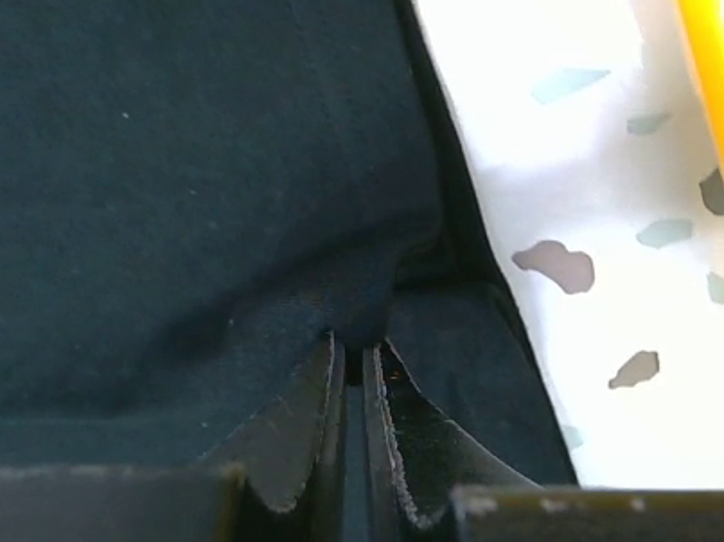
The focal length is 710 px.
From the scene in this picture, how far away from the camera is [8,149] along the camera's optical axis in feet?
0.58

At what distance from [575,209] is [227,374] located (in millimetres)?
108

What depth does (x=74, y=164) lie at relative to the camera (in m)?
0.18

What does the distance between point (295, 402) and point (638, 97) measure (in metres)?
0.09

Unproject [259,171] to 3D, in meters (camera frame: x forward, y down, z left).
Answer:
(0.165, -0.023, 0.024)

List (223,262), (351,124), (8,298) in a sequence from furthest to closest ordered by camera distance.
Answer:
(8,298) → (223,262) → (351,124)

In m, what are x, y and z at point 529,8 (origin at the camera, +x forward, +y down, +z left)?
(0.136, -0.051, -0.032)

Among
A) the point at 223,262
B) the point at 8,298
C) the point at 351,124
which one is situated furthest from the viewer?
the point at 8,298

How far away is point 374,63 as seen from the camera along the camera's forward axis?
5.75 inches

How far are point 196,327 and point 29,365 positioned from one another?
59 millimetres

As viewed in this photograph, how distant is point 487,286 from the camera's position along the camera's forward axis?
0.17 m

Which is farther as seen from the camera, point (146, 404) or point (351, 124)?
point (146, 404)

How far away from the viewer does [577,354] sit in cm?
17.7

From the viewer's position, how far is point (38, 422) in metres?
0.23

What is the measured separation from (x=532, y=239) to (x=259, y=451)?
9.8 centimetres

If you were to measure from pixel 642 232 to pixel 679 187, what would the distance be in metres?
0.01

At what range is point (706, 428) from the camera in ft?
0.59

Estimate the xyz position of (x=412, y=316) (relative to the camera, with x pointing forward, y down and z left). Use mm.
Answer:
(177, 11, -12)

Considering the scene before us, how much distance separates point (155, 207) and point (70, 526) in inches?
5.98

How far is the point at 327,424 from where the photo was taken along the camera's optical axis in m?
0.10

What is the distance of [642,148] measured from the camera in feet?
0.48

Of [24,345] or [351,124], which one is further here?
[24,345]

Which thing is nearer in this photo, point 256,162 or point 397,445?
point 397,445
